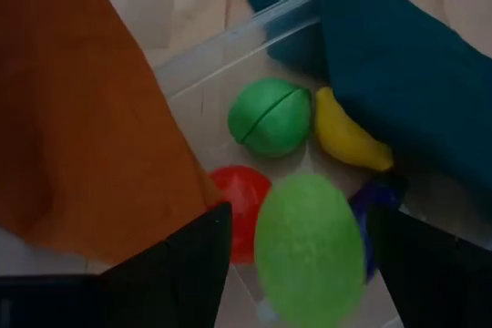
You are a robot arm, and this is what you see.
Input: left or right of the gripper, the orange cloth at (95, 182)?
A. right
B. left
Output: B
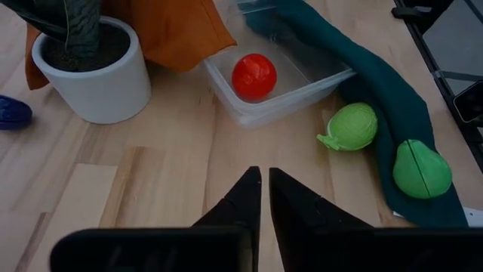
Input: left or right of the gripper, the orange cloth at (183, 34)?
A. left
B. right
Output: A
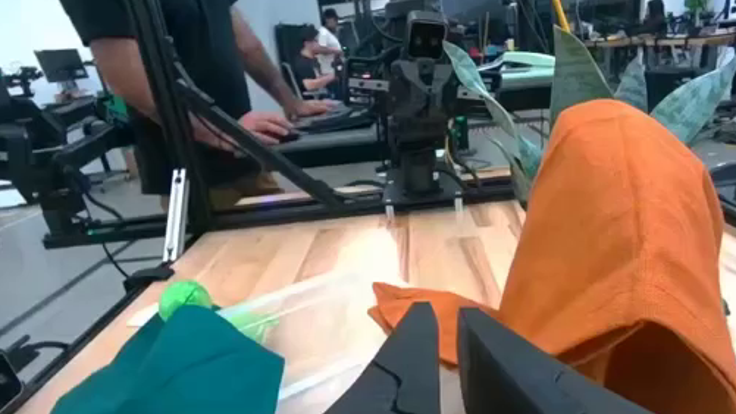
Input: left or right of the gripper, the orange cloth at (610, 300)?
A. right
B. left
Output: A
